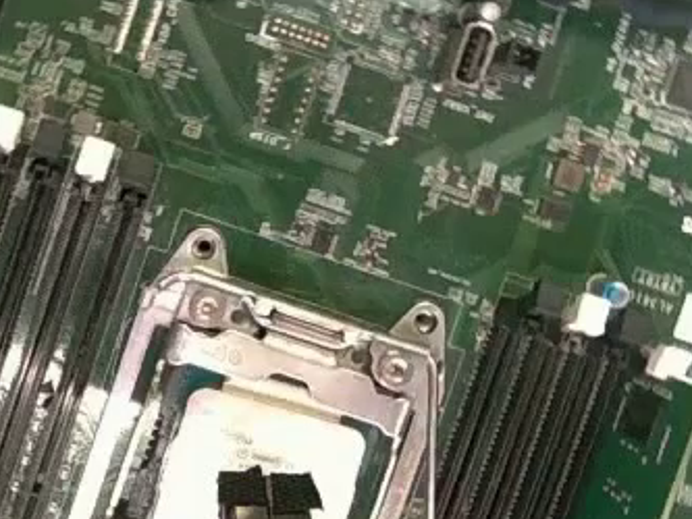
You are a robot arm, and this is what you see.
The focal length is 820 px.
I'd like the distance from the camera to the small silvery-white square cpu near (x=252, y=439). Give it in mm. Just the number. 196
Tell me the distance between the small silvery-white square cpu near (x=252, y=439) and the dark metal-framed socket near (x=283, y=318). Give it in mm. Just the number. 29
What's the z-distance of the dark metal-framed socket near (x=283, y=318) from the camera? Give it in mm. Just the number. 196
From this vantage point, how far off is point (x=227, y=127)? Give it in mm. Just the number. 194
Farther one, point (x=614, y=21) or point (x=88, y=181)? point (x=614, y=21)
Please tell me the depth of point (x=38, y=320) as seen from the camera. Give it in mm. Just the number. 189
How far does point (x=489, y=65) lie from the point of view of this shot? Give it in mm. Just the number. 201
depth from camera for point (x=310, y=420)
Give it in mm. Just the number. 197
